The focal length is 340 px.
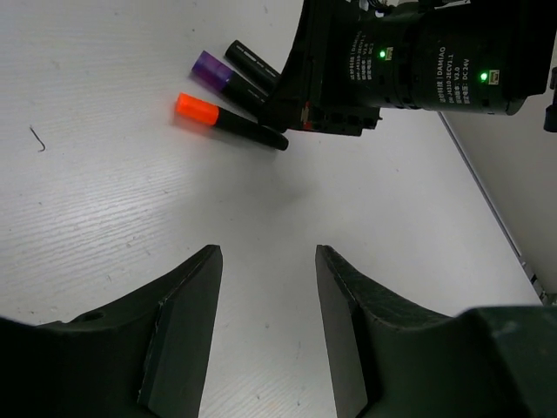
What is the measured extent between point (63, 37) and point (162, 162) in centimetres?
12.0

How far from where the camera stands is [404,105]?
206 millimetres

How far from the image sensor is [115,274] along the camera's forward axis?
0.737 feet

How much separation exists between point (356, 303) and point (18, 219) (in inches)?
8.62

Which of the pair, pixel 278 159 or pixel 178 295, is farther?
pixel 278 159

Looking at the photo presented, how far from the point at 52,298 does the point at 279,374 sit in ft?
0.54

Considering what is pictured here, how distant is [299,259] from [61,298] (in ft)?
0.60

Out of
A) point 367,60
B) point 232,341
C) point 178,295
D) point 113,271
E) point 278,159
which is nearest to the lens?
point 178,295

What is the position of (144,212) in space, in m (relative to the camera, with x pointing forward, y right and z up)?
(0.249, -0.100, 0.001)

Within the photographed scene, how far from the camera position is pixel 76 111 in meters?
0.25

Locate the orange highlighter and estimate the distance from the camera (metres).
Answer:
(228,122), 0.296 metres

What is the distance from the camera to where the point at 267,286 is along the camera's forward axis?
0.28 m

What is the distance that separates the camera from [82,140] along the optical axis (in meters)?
0.24

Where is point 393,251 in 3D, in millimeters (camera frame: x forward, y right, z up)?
(380, 126, -42)

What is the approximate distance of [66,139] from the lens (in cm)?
23.6

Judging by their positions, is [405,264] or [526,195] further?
[526,195]

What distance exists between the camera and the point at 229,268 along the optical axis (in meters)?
0.27

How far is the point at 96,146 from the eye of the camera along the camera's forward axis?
245 mm
